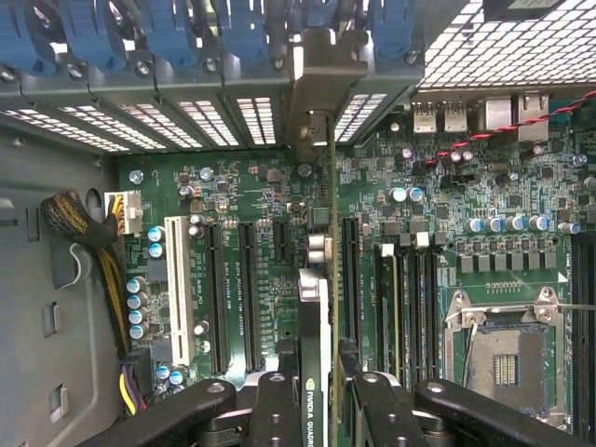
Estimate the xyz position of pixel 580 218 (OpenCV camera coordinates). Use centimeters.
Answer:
(17.8, -0.6, 22.7)

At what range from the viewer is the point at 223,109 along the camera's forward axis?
13.6cm

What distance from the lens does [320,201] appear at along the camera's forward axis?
22.0 cm

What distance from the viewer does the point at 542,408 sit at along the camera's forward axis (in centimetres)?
22.9

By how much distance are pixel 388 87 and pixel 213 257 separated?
0.143 metres

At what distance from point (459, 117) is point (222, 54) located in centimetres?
15.2

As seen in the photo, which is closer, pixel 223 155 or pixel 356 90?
pixel 356 90

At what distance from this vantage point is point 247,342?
0.731 feet

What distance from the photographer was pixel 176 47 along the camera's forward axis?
9.9 cm

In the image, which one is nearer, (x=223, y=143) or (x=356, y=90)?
(x=356, y=90)

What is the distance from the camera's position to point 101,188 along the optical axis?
209 mm

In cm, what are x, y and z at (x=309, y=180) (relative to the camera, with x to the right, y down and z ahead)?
(0.8, -2.9, 22.2)

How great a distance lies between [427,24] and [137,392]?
0.689ft

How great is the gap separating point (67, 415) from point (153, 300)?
0.230ft

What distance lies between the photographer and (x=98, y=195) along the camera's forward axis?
206mm

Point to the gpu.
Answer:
(316, 373)

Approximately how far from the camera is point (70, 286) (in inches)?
6.95

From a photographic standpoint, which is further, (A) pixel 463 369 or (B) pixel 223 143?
(A) pixel 463 369
